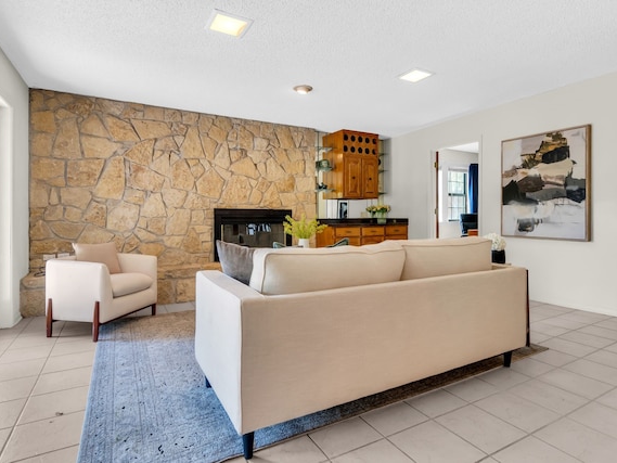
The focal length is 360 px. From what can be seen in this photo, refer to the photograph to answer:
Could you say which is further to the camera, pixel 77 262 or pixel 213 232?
pixel 213 232

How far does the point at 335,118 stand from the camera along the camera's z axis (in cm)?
515

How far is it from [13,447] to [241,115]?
168 inches

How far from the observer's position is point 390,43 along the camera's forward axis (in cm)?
291

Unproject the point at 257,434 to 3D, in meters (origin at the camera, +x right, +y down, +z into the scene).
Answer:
(-0.23, 0.92, 1.64)

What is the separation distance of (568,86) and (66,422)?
509 cm

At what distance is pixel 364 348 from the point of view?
5.54 ft

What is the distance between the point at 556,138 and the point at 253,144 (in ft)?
12.3

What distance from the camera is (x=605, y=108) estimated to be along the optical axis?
358cm

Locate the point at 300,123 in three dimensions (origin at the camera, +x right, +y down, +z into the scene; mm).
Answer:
(-115, -1625, 5394)

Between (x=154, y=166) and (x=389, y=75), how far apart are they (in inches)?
120

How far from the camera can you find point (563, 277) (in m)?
3.99

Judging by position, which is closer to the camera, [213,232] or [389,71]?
[389,71]

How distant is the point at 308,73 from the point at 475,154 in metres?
5.80

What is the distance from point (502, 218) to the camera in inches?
180

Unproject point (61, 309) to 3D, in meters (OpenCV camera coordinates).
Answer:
(-2.06, 0.65, 2.99)

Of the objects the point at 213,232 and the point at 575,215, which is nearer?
the point at 575,215

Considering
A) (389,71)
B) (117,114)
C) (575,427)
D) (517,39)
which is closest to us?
(575,427)

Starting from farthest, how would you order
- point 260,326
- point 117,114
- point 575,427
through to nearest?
point 117,114 → point 575,427 → point 260,326

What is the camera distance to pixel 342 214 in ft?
20.3

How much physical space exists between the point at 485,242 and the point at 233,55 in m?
2.51

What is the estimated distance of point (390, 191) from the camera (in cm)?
644

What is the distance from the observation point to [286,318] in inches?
58.3
